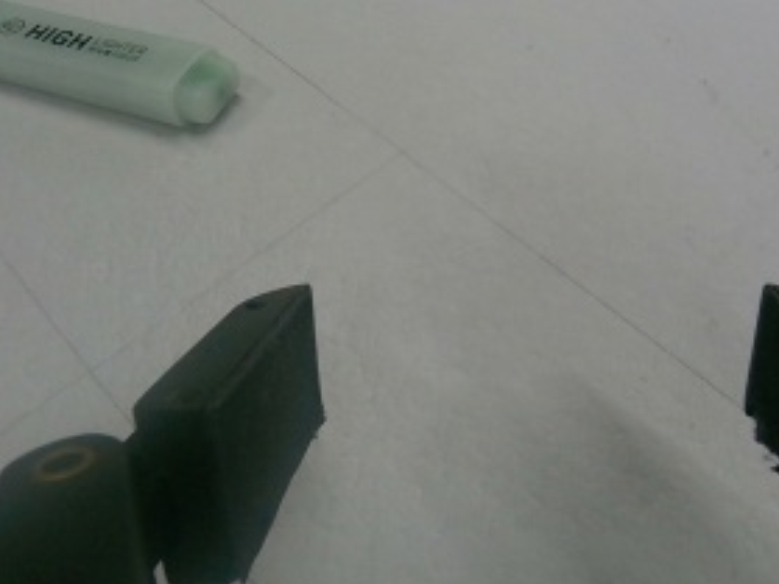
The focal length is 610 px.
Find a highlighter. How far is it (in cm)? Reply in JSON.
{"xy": [146, 74], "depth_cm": 16.1}
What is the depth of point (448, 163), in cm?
16.8
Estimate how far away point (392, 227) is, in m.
0.155
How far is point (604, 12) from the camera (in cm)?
20.8
